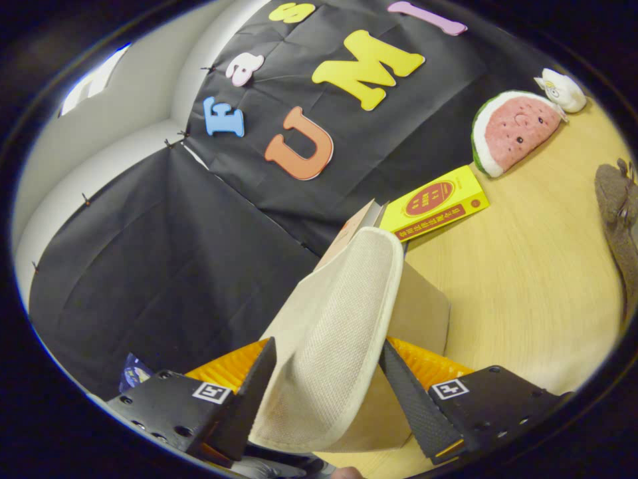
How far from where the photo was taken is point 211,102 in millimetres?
812

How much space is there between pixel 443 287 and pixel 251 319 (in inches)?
35.24

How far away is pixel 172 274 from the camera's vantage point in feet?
2.763

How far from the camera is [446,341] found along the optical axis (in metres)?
0.209

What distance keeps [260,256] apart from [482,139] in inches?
40.96

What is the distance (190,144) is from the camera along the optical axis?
3.368ft

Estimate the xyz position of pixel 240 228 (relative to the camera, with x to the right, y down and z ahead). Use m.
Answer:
(-0.404, -0.066, 1.056)

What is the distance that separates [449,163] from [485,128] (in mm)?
348

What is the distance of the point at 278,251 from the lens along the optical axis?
3.565 ft

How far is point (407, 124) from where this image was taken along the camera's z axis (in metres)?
0.595

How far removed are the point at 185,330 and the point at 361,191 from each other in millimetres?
1100

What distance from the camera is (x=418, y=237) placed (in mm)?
508

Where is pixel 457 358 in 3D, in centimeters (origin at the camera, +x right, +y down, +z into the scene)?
(16.1, 16.1, 17.3)

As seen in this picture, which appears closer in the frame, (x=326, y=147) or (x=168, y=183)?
(x=326, y=147)

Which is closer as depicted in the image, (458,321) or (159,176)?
(458,321)

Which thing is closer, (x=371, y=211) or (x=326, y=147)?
(x=371, y=211)

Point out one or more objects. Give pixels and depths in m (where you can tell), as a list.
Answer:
- small white toy (561, 90)
- watermelon plush (512, 130)
- cardboard storage box (422, 313): 0.196 m
- wooden table (531, 279)
- cream mesh shoe (335, 332)
- brown plush (621, 219)

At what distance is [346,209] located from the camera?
939mm
